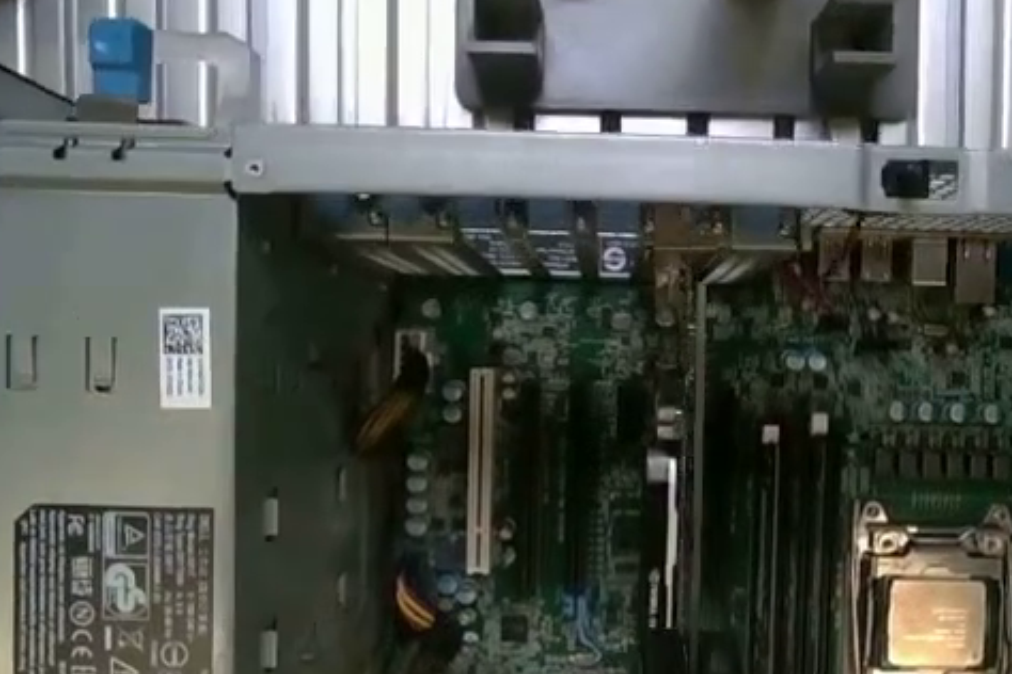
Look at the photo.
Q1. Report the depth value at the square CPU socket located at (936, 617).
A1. approx. 36.3 centimeters

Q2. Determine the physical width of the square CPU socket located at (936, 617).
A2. approx. 4.5 centimeters

